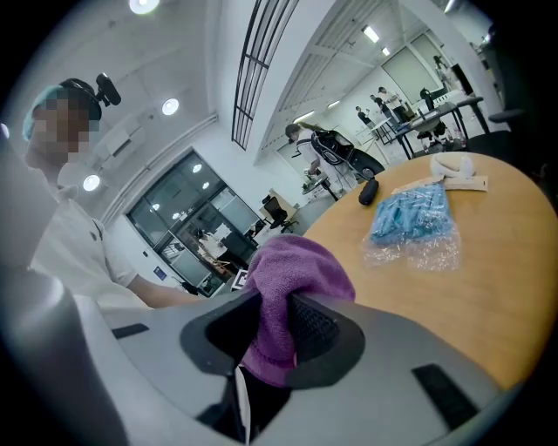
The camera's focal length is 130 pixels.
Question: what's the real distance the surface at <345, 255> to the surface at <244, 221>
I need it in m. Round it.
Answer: Around 4.45 metres.

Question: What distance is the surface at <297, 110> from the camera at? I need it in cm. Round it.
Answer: Around 327 centimetres.

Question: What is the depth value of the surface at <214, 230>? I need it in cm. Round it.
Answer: Around 430 centimetres.

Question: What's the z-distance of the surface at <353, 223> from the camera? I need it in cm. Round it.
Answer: Around 51 centimetres.

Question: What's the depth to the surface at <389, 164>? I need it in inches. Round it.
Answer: Around 94 inches.

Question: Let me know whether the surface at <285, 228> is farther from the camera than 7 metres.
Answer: No.

